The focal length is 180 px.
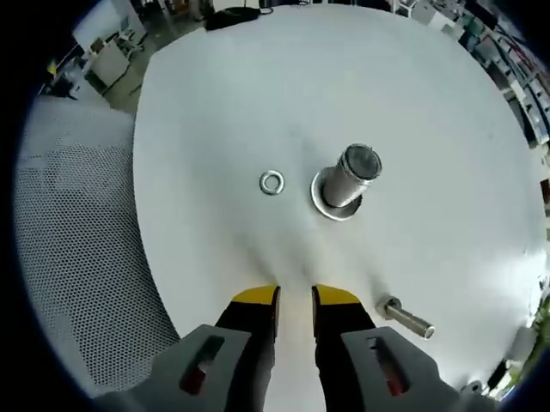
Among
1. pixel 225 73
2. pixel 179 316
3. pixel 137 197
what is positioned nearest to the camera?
pixel 179 316

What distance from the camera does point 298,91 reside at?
158 mm

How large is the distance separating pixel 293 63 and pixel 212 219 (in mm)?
197

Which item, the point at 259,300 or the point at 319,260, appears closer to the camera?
the point at 259,300

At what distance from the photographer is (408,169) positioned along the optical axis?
14.2cm

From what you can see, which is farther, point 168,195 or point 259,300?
point 168,195

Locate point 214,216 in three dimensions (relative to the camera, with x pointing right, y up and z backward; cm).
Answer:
(-5.9, -0.8, -13.5)

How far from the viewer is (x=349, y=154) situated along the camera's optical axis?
0.073 metres

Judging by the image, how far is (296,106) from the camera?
0.505ft

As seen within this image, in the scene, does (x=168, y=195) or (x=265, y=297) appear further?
(x=168, y=195)

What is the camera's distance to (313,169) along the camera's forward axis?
14.2 cm

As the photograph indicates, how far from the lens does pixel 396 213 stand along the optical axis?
0.440ft

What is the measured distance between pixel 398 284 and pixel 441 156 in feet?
0.484

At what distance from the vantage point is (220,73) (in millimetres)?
169

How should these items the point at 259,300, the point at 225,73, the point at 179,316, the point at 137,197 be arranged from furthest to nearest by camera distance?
the point at 225,73 → the point at 137,197 → the point at 179,316 → the point at 259,300

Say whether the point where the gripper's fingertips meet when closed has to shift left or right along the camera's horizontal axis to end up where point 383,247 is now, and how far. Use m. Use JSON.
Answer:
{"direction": "right", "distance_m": 0.065}

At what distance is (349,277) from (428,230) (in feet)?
0.293

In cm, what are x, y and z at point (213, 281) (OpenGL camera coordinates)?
(-5.9, -6.0, -12.6)

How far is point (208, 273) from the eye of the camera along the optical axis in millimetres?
127

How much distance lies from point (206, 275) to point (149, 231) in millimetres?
73

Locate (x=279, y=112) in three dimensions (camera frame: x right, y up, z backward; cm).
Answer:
(-0.8, 8.6, -15.3)

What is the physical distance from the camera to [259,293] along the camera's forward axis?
8.9 cm

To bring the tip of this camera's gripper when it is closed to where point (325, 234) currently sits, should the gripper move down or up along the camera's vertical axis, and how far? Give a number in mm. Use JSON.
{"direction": "up", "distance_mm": 34}

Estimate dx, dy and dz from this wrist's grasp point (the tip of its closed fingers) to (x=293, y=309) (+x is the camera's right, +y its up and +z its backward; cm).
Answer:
(-0.8, -2.3, 0.6)

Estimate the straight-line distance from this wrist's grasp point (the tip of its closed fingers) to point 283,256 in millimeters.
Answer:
24

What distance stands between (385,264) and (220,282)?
0.132m

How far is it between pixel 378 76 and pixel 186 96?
0.780 ft
